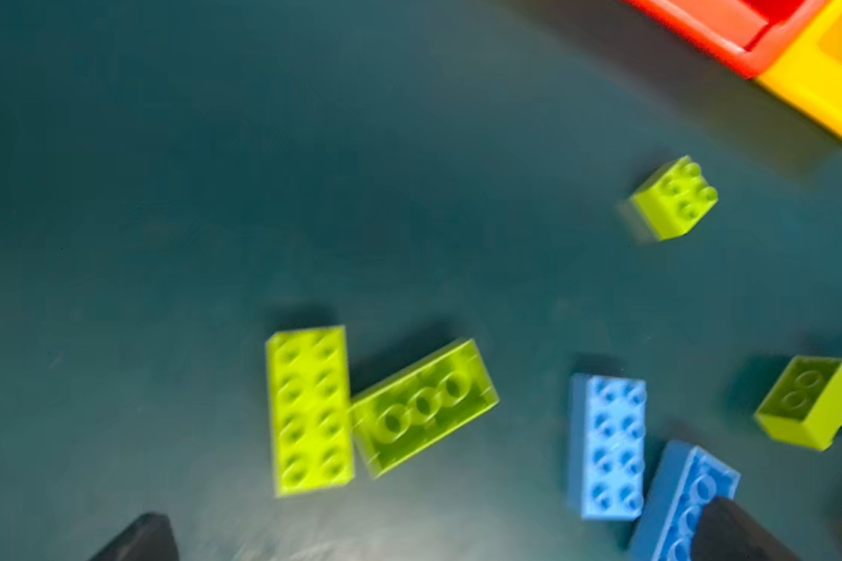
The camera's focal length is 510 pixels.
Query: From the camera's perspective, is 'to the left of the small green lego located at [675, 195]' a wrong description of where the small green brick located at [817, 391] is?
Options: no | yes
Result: yes
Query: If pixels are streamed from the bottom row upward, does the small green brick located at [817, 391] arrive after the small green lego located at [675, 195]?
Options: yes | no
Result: no
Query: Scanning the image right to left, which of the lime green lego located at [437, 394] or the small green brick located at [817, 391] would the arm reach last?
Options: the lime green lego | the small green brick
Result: the lime green lego
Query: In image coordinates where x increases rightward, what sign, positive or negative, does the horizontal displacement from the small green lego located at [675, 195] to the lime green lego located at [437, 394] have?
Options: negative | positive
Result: negative
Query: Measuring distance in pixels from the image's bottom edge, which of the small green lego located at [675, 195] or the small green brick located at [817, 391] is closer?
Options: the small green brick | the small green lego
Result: the small green brick
